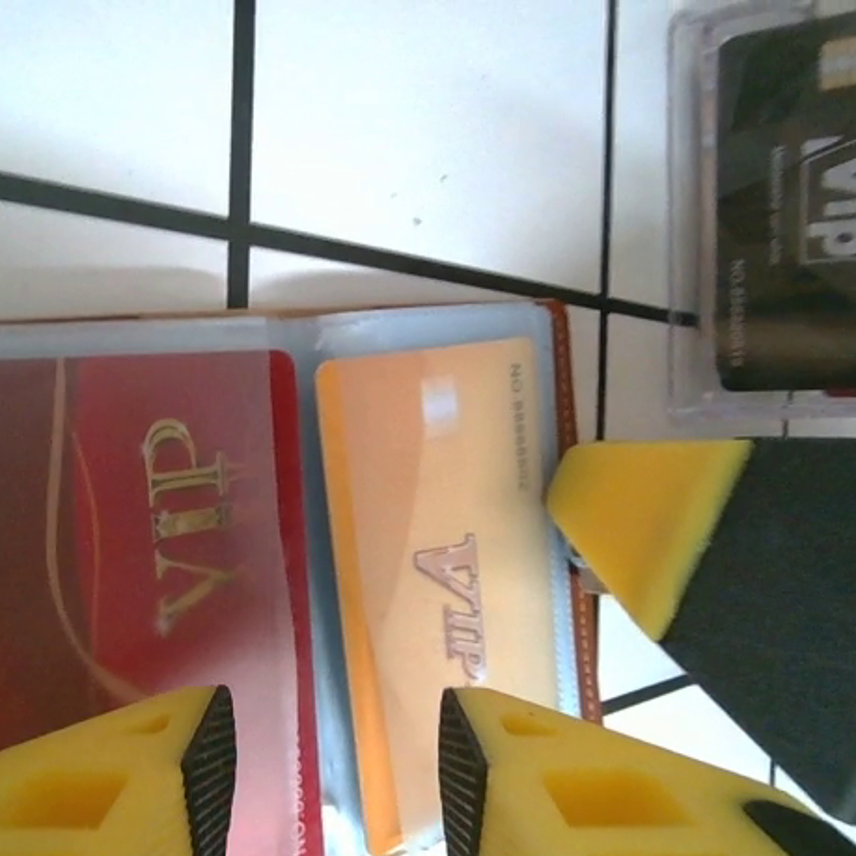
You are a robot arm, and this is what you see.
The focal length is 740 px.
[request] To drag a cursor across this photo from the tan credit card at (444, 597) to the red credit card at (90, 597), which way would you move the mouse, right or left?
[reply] left
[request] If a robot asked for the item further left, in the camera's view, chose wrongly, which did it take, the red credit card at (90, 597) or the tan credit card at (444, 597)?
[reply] the tan credit card
